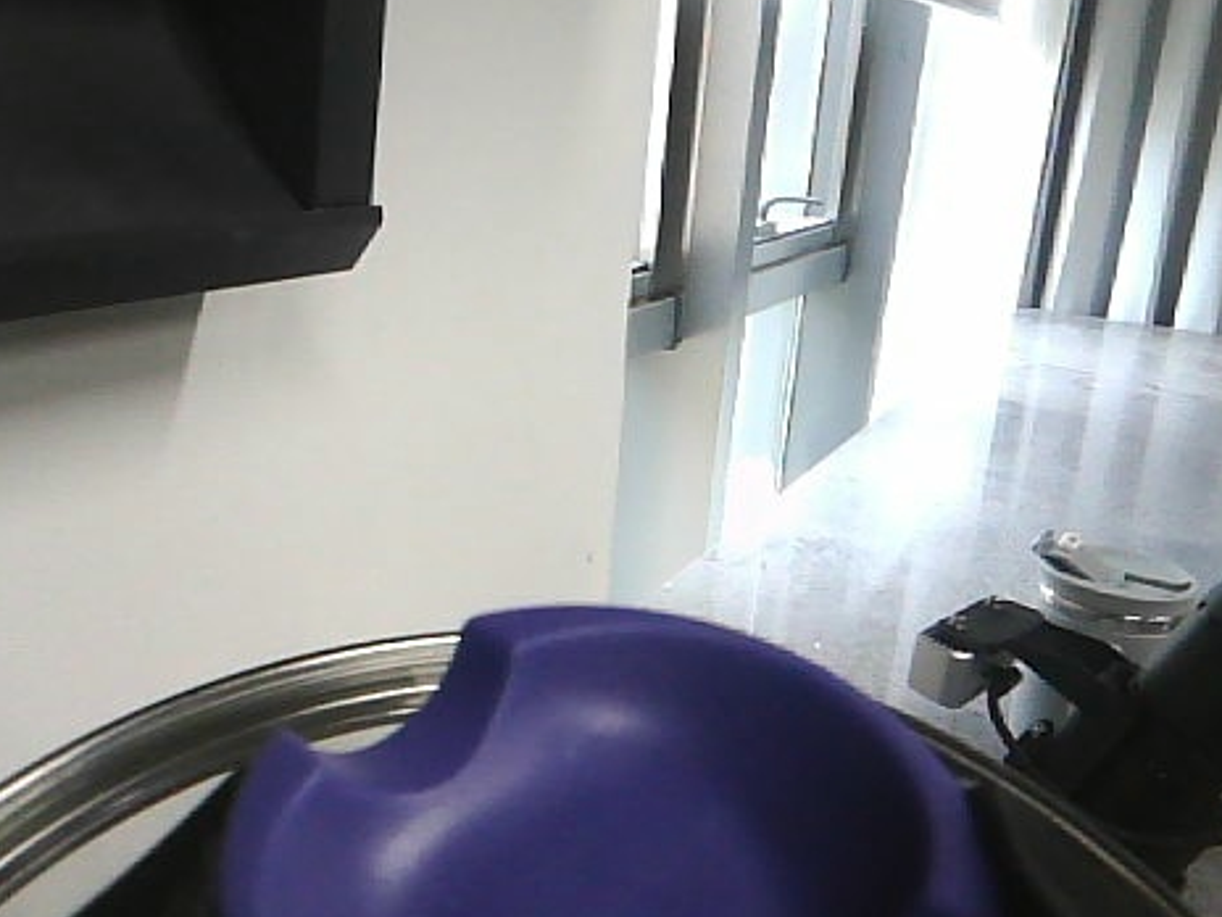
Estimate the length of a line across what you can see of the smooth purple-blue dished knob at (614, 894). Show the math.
True size ≈ 5.5 cm
Opposite edges: (225, 894), (991, 894)
Size in pixels = 991 − 225 = 766 px
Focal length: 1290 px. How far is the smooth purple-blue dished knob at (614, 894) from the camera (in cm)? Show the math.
Depth = focal length × true size ÷ size in pixels = 1290 × 5.5 ÷ 766 = 9.3 cm
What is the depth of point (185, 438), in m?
0.49
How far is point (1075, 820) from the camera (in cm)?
20.3
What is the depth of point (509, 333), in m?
0.69
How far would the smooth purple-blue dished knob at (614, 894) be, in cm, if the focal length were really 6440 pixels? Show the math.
Depth = focal length × true size ÷ size in pixels = 6440 × 5.5 ÷ 766 = 46.2 cm
